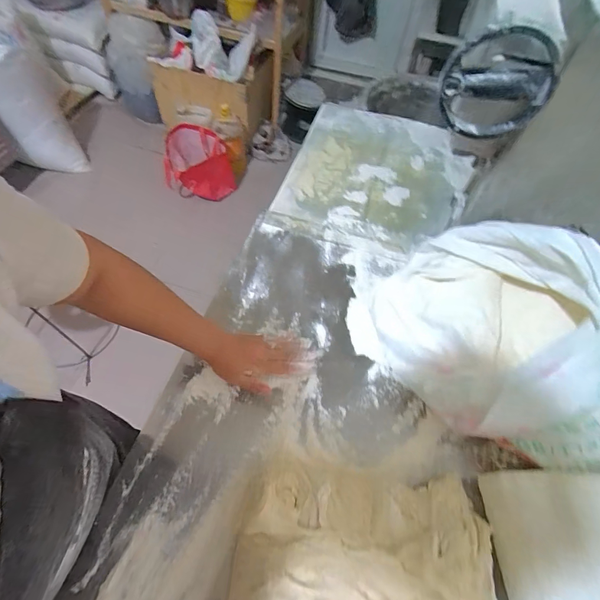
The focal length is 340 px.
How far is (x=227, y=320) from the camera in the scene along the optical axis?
59.8 centimetres

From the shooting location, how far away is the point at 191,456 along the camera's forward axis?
481 millimetres

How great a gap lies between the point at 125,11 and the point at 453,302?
264.1cm

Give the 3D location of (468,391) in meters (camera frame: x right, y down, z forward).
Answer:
(0.226, 0.124, 0.458)

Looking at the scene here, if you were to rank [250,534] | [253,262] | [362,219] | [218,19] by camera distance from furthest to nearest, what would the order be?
1. [218,19]
2. [362,219]
3. [253,262]
4. [250,534]

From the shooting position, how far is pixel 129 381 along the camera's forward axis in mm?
1415

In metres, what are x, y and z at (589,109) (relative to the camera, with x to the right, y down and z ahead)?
(0.342, -0.225, 0.402)

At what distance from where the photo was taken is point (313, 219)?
0.752m

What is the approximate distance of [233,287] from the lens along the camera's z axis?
0.643 meters

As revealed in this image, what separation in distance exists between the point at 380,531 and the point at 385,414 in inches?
6.90

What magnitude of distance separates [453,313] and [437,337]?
0.050 meters

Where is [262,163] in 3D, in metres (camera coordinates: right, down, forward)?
(-0.252, -0.918, 2.285)

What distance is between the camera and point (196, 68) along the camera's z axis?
1947mm

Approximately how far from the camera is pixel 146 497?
1.496 feet

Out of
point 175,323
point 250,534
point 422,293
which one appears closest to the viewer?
point 250,534

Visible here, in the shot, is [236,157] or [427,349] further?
[236,157]

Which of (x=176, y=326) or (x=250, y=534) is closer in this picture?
(x=250, y=534)

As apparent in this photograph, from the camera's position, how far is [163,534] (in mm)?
434

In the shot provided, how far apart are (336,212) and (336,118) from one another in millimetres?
391

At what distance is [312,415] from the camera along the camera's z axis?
0.527 metres

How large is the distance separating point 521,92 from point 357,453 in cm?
49.7

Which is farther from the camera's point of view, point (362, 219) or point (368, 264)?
point (362, 219)

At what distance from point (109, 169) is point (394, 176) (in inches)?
93.90
